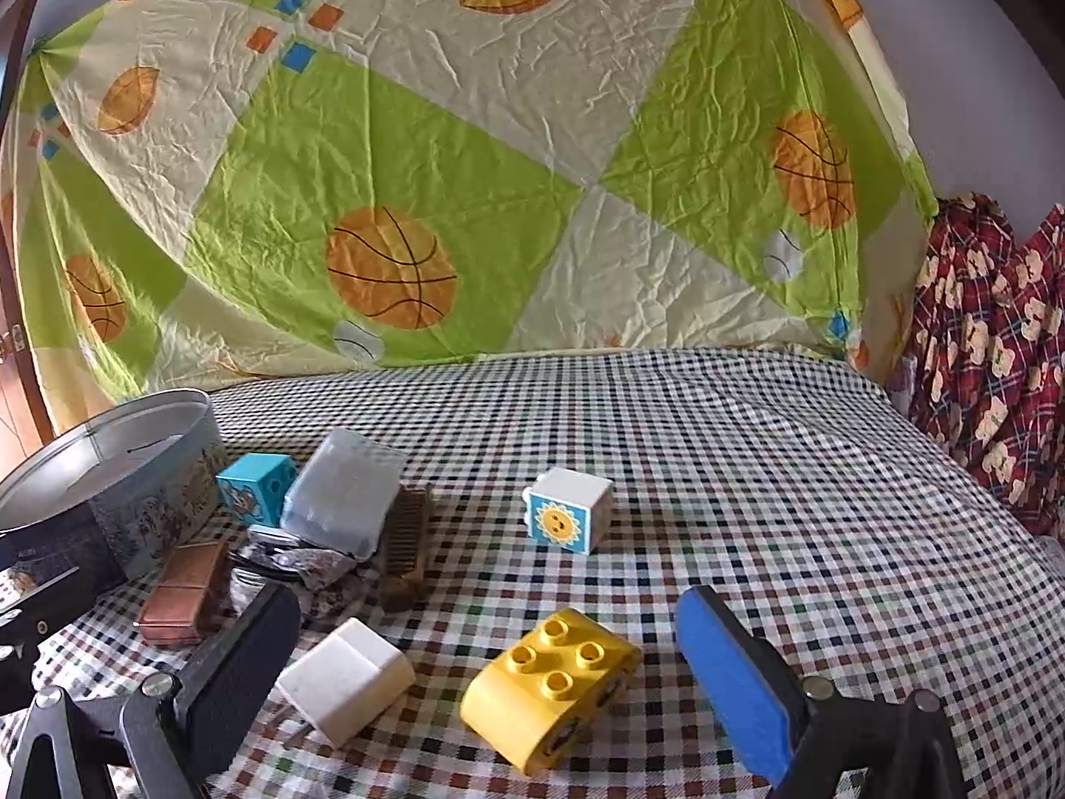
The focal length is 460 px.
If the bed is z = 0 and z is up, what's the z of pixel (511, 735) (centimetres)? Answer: About 2.8 cm.
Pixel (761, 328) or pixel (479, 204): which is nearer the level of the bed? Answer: Pixel (761, 328).
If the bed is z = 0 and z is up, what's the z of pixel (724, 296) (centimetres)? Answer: About 8.4 cm.
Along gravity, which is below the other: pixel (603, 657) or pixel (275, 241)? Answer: Pixel (603, 657).
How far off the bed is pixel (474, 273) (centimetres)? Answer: About 11.4 cm.
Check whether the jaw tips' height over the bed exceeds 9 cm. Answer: No.
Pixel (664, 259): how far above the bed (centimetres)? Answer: About 12.5 cm.
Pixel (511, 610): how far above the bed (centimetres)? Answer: About 0.0 cm.
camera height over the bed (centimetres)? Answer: About 16.3 cm.
